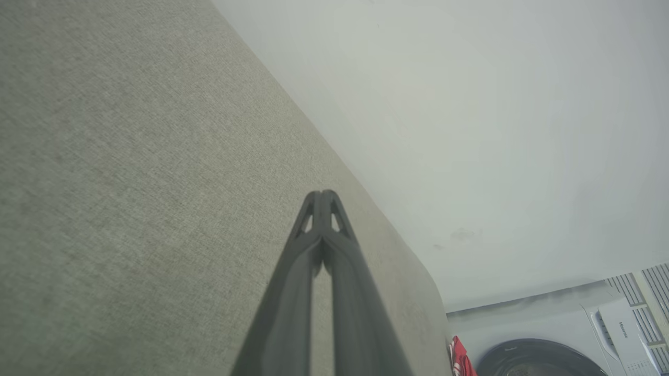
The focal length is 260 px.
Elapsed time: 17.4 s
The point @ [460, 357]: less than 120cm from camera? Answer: Yes
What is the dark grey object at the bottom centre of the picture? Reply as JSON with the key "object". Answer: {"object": "gripper fingers"}
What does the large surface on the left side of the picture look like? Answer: It is a plain, greyish-beige surface with a fine speckled texture.
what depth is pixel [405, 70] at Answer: 56.6cm
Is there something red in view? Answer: Yes, a bit of something red is visible near the bottom right.
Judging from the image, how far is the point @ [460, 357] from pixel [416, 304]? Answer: 18.8cm
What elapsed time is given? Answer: The elapsed time given is 17.4 s.
